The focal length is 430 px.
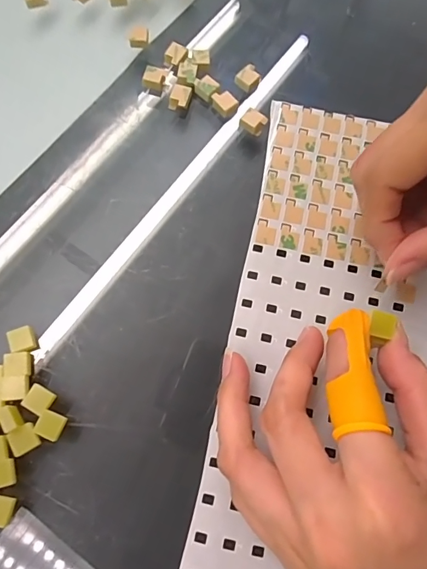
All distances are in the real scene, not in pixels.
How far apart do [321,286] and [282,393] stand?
0.069 m

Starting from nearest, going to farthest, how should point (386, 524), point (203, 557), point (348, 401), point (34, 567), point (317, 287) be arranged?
1. point (386, 524)
2. point (348, 401)
3. point (203, 557)
4. point (317, 287)
5. point (34, 567)

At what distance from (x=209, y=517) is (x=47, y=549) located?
2.387 m

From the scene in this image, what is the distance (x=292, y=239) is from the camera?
217 millimetres

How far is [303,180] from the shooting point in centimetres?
22.7

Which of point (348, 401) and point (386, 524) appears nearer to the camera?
point (386, 524)

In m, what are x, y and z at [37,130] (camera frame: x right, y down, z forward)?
(-0.434, -0.381, 1.056)

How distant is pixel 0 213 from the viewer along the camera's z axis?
1140 millimetres

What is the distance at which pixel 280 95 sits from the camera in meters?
1.186

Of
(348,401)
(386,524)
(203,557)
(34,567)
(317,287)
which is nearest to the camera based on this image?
(386,524)

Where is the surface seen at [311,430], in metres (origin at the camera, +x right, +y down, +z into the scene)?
(0.035, 0.053, 0.154)

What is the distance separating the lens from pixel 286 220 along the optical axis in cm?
22.0

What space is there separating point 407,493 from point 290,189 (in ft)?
0.489

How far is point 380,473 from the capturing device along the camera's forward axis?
133 millimetres

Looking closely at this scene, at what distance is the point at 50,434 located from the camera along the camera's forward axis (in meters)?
0.179

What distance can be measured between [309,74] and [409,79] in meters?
0.260

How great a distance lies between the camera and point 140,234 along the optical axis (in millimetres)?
859

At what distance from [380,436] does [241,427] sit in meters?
0.051

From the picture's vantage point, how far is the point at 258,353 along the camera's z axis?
0.650 ft

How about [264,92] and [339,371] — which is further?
[264,92]

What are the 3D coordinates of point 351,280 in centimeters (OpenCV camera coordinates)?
(6.8, -0.2, 21.2)

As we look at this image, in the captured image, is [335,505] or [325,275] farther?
[325,275]
